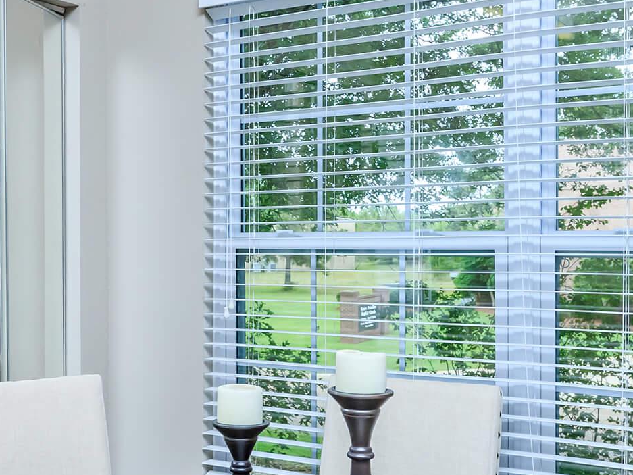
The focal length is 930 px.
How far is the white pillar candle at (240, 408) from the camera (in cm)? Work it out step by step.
Opposite edges: (216, 405), (262, 405)
Real span: about 7.6 cm
Apparent span = 262 - 216 = 46 px
Depth = focal length * real span / apparent span = 930 * 7.6 / 46 = 153.7 cm
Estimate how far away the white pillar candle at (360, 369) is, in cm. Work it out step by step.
Opposite edges: (335, 372), (386, 372)
Real span: about 7.8 cm
Apparent span = 386 - 335 = 51 px
Depth = focal length * real span / apparent span = 930 * 7.8 / 51 = 142.2 cm
